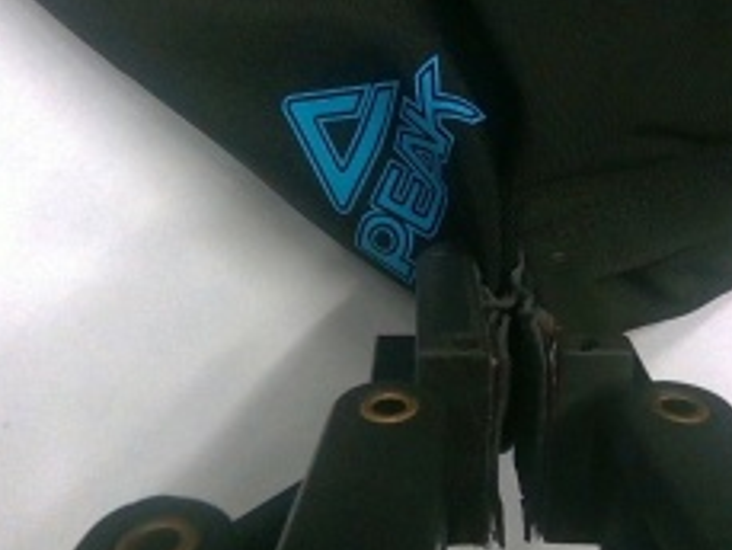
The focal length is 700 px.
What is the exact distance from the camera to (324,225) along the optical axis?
4.38 inches

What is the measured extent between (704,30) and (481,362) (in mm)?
106

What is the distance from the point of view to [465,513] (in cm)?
8.1

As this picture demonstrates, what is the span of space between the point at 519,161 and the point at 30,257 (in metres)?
0.09

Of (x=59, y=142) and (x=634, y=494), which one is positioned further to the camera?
(x=59, y=142)

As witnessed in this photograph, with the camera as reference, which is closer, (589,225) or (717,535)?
(717,535)

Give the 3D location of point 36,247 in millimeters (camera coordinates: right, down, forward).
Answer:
(-61, -5, 134)

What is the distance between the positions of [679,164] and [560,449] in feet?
0.23

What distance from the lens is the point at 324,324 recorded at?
0.423 ft

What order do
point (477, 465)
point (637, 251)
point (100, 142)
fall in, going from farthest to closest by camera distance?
point (100, 142)
point (637, 251)
point (477, 465)

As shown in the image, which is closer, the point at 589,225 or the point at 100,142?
the point at 589,225

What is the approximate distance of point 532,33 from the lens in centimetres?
13.7

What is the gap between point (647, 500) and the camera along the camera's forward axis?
63 millimetres

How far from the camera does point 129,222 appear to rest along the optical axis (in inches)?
5.33

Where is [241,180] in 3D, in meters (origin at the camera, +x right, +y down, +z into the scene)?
(-0.024, -0.018, 0.137)

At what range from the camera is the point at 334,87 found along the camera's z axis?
11.0cm

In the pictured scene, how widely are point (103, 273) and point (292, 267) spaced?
0.03 metres

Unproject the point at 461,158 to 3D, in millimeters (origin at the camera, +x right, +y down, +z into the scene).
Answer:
(15, -18, 105)

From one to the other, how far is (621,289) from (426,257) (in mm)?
38

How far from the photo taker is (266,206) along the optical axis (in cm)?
13.4

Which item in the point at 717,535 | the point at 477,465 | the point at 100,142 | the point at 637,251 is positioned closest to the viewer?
the point at 717,535

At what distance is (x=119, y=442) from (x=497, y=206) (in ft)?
0.25

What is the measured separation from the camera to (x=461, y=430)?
7.9cm
